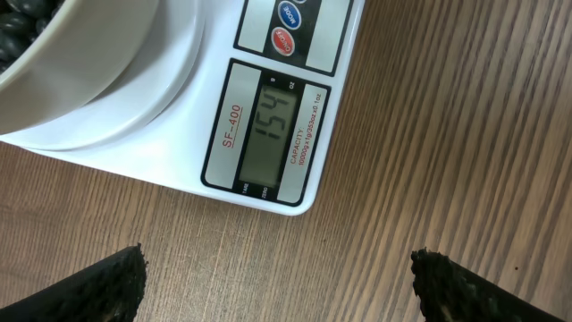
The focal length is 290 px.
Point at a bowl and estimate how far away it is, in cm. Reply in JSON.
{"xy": [82, 52], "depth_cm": 8.1}
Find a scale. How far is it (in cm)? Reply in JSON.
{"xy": [209, 122], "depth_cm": 15.0}
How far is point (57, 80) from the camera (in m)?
0.080
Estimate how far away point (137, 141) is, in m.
0.148
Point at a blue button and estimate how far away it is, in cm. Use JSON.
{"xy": [289, 12], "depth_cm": 15.2}
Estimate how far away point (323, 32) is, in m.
0.154
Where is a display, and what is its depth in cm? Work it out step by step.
Location: (269, 137)
Edges: (258, 184), (280, 89)
Apparent size = √((280 - 258)² + (184 - 89)²) = 98 px
Physical size ≈ 5.1 cm
Distance from the camera = focal length · physical size / apparent size = 290 · 5.1 / 98 = 15.1 cm
